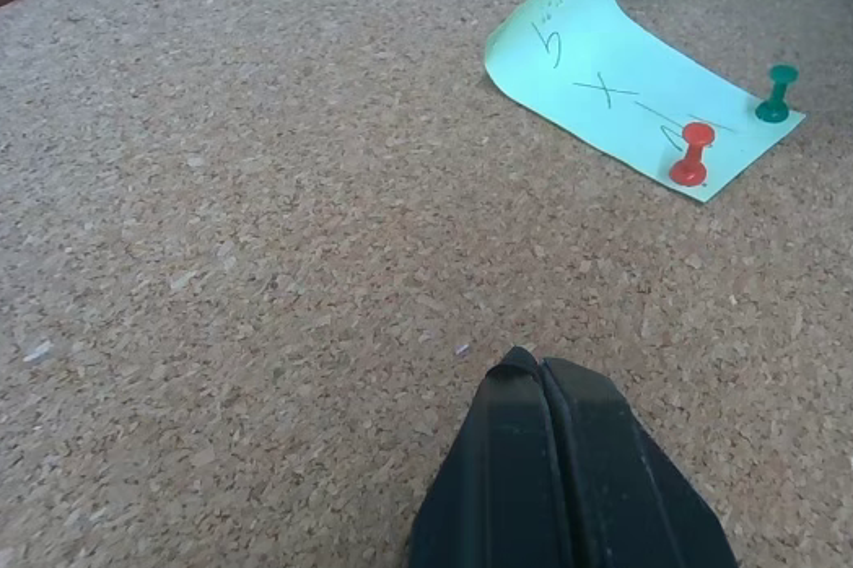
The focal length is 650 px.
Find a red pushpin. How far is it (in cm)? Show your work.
Location: (687, 173)
Endpoints: (684, 184), (704, 123)
Size in pixels = sqrt((704 - 684)^2 + (184 - 123)^2) = 64 px
True size ≈ 1.3 cm
Depth = focal length * true size / size in pixels = 650 * 1.3 / 64 = 13.2 cm
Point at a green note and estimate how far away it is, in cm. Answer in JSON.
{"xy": [568, 54], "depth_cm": 17.7}
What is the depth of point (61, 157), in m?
0.140
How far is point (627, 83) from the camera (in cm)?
17.0
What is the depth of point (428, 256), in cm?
12.7
